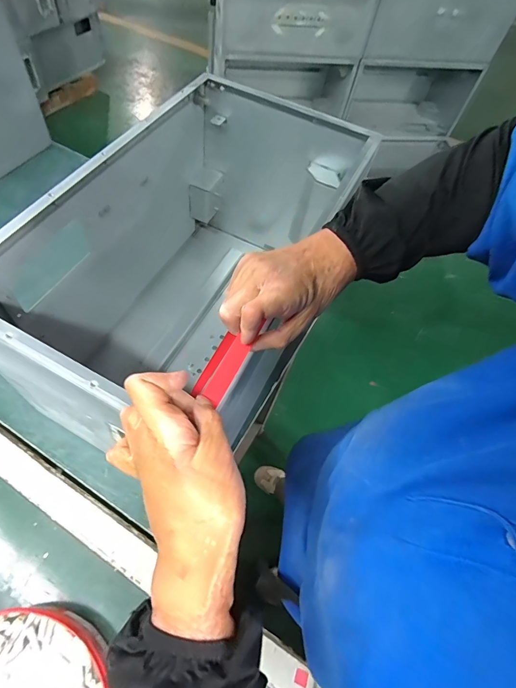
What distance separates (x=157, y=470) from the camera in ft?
0.766

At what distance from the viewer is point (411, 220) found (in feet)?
1.056

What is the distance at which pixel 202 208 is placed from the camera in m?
0.745

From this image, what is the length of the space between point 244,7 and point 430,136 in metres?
1.008

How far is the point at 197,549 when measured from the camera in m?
0.215

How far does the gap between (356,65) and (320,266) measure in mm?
1542

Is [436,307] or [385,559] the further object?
[436,307]

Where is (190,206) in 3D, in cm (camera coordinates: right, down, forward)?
(-13.5, -26.9, 73.3)

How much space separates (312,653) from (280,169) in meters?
0.723

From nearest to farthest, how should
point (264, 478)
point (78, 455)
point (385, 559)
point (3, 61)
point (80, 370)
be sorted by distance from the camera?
point (385, 559), point (80, 370), point (78, 455), point (3, 61), point (264, 478)

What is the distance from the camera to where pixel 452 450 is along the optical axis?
25.4 cm

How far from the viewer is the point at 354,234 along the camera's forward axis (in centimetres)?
33.4

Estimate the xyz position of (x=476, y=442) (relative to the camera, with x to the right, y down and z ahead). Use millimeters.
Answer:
(133, 61, 244)

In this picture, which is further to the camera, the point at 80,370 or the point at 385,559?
the point at 80,370

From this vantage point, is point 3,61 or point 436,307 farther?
point 436,307

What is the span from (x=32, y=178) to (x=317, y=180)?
2.356 ft

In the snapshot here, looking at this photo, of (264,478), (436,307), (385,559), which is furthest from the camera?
(436,307)

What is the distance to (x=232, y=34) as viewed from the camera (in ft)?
4.332

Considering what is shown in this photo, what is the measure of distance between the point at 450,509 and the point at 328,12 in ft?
5.254

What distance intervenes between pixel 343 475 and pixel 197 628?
0.158 m

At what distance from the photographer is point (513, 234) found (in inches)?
11.98

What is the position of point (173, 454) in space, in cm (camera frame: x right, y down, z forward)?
(-5.3, 6.9, 23.1)

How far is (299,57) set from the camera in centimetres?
141.7
